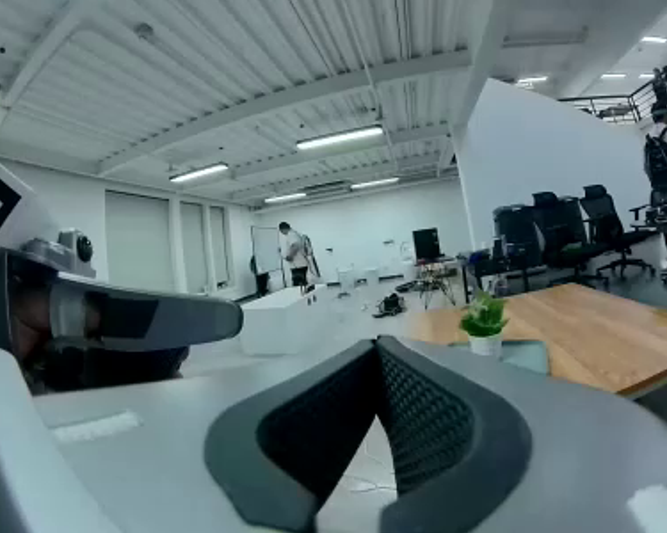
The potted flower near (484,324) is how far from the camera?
75 centimetres from the camera.

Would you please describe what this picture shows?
It is a wide-angle view of a bright white workspace with a gripper in the foreground, a wooden table holding a small plant, black office chairs on the right and a person standing in the background.

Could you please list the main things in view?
Gripper fingers, potted plant, wooden table, office chairs, person, ceiling lights

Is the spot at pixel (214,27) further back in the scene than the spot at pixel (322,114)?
No

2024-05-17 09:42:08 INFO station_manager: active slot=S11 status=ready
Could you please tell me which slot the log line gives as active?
The active slot is S11.

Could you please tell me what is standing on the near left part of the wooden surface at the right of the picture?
A small green plant in a white pot

